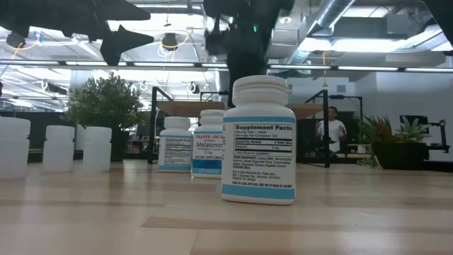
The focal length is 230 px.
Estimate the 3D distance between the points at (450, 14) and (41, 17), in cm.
66.7
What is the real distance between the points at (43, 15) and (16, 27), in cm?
4.7
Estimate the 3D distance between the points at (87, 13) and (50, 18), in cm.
5.9
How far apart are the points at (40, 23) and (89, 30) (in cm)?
7.5
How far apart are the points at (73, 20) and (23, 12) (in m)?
0.07
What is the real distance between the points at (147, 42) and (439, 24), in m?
0.52
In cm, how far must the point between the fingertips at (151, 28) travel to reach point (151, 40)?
2.5
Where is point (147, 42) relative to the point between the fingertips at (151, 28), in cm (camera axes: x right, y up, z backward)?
-1.4, -1.8, -2.1
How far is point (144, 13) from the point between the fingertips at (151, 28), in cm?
3.3
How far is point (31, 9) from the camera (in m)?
0.36
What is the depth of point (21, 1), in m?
0.36
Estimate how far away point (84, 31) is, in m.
0.39
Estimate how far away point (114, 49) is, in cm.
43.0
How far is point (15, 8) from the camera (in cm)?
36.2
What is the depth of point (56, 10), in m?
0.37
